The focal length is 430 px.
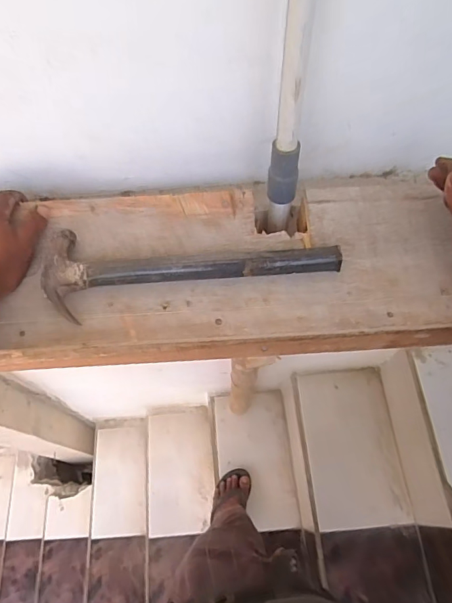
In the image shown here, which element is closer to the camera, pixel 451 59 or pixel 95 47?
pixel 95 47

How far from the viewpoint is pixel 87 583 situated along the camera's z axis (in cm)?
153.5

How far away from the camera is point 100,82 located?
16.69 inches

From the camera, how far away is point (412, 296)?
44.0cm

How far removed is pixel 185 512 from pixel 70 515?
0.627 metres

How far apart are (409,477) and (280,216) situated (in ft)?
2.873

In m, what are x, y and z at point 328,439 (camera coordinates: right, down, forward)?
(0.272, 0.366, 1.154)

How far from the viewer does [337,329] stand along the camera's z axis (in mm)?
428

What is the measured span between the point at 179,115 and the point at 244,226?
0.446 feet

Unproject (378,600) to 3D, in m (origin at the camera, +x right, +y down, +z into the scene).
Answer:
(0.356, 0.695, 1.011)

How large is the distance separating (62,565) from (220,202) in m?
1.790

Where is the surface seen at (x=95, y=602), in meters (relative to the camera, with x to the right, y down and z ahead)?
(-0.450, 1.040, 1.499)

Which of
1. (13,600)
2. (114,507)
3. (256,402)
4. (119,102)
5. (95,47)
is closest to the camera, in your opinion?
(95,47)

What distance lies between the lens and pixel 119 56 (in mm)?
411

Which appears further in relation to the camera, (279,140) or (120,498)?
(120,498)

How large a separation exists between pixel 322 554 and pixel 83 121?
1.077m

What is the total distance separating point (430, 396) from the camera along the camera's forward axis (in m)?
0.990

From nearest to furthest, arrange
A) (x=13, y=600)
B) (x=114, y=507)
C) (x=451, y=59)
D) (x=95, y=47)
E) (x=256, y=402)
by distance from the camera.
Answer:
(x=95, y=47) < (x=451, y=59) < (x=256, y=402) < (x=114, y=507) < (x=13, y=600)

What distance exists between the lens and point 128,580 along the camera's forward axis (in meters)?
1.538

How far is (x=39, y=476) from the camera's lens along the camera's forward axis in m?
2.087

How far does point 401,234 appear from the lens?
476mm

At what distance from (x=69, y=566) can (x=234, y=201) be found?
1.784m

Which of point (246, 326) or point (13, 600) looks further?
point (13, 600)
